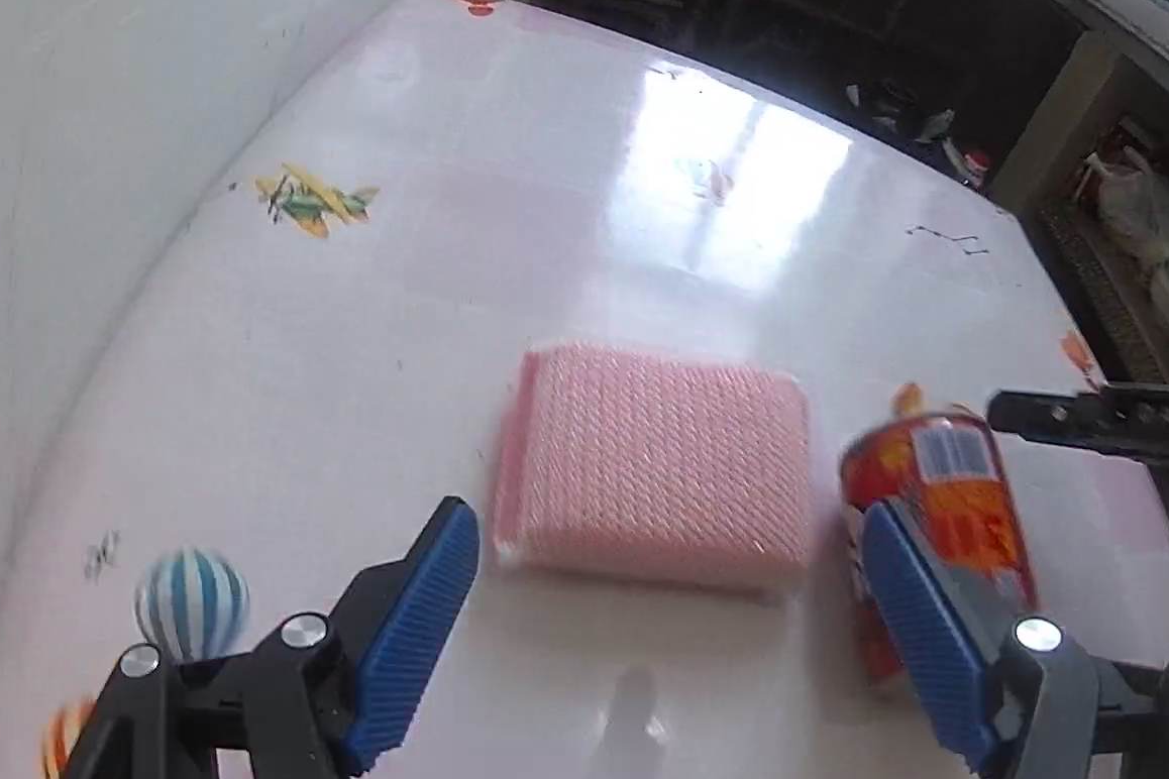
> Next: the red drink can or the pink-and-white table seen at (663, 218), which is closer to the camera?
the red drink can
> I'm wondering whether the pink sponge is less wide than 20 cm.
yes
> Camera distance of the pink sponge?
roughly 19.4 cm
